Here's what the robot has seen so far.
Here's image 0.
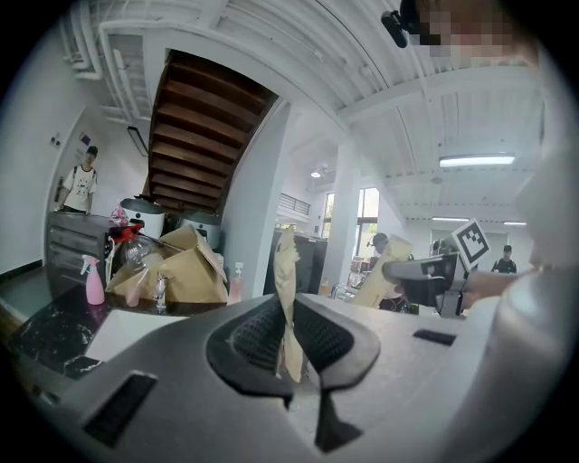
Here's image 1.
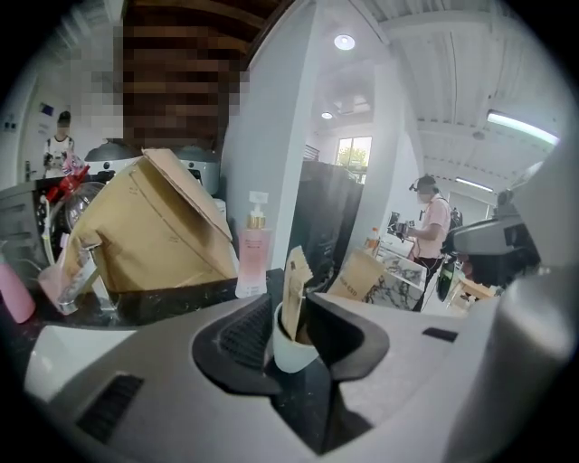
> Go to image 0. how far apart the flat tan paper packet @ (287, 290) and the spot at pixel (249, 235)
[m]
approx. 1.25 m
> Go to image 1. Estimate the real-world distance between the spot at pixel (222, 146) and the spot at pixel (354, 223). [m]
approx. 2.26 m
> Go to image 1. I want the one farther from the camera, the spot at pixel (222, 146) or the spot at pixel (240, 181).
the spot at pixel (222, 146)
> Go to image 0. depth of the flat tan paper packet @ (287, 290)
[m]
approx. 0.09 m
